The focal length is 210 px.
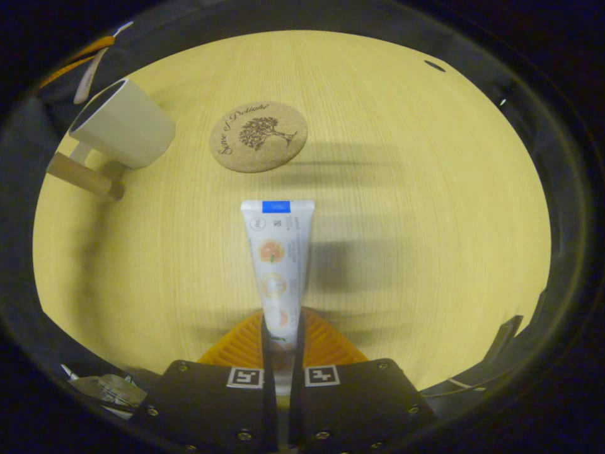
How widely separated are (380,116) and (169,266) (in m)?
0.267

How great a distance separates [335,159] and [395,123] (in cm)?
9.1

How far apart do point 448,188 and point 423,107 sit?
127 millimetres

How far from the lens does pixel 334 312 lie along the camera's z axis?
5.65 inches

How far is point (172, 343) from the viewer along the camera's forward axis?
0.139m

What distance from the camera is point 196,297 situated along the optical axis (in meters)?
0.147

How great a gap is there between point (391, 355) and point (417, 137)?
9.39 inches

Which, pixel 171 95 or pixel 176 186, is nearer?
pixel 176 186

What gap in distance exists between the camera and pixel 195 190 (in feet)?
0.533

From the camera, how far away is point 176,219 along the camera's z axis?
0.159 m

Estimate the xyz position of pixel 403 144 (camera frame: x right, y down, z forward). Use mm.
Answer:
(100, -90, 165)

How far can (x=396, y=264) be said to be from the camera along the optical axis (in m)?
0.148

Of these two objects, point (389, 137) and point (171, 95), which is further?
point (171, 95)

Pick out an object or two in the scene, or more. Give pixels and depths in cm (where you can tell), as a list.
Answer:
- white cup (125, 125)
- round cork coaster (258, 137): 16.4 cm
- white plastic toothpaste tube (278, 252): 10.3 cm
- desktop (413, 208): 15.5 cm
- light wooden rod-shaped handle (80, 177)

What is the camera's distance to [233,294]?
0.147 meters

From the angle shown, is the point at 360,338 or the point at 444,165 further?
the point at 444,165

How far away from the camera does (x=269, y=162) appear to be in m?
0.161

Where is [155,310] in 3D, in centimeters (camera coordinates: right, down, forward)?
(-14.2, 9.4, 14.5)
